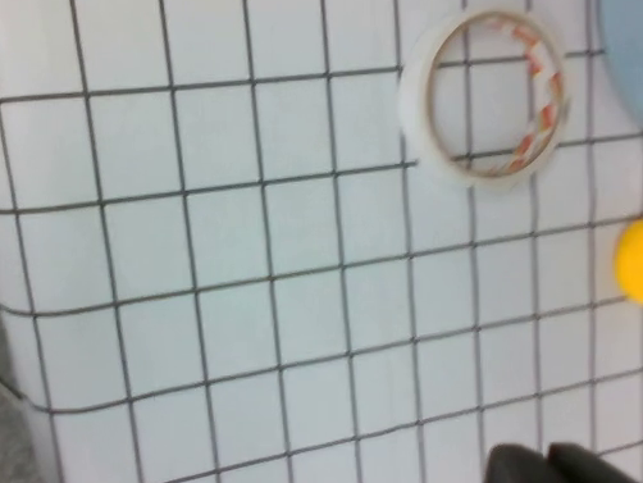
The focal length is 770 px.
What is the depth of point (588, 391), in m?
0.470
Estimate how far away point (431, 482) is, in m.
0.446
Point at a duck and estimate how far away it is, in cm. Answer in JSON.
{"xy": [633, 258], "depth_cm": 44.6}
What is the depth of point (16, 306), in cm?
36.5
